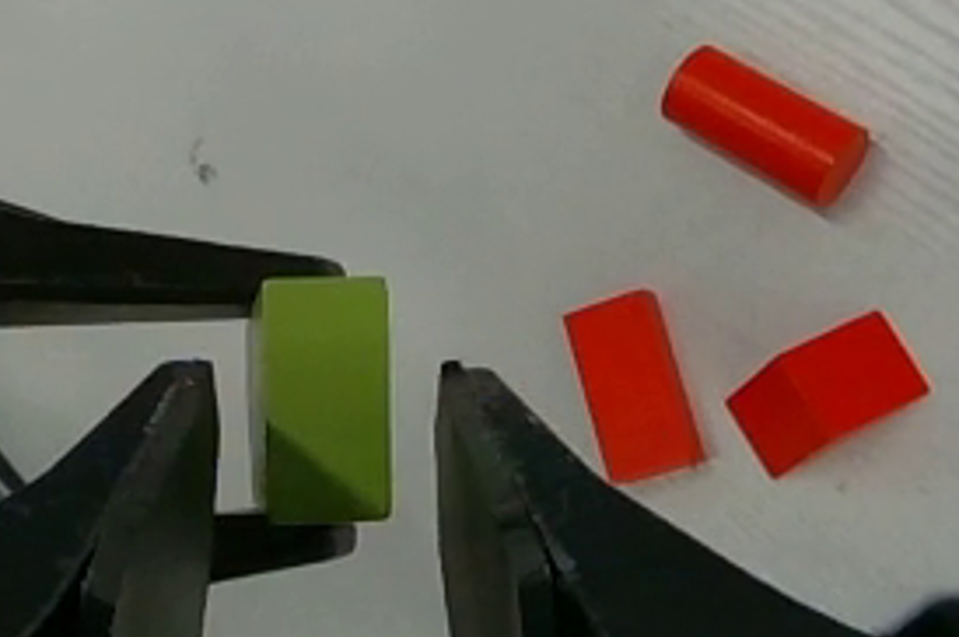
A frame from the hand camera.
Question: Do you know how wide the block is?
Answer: 2.5 cm, roughly.

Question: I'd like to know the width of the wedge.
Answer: 2.6 cm or so.

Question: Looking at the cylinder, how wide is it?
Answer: Something like 2.4 cm.

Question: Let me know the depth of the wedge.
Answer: 34.7 cm from the camera.

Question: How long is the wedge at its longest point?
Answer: 4.6 cm or so.

